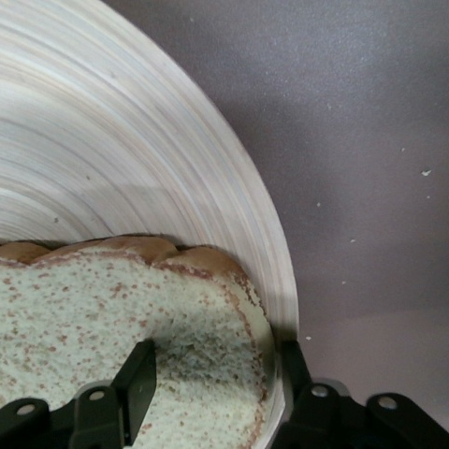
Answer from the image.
<question>What lateral offset separates the round wooden plate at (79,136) from the gripper's fingertips (millimeters)? Digits only. Positive means right.</question>
<answer>-55</answer>
<question>How far left/right must the TCP travel to sit in line with the bread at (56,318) (millimeters)? Digits only. Count right as positive.</question>
<answer>-71</answer>
<question>In the wrist-mounted camera's frame, is an up or a down shift needed to point at the bread?</question>
<answer>up</answer>
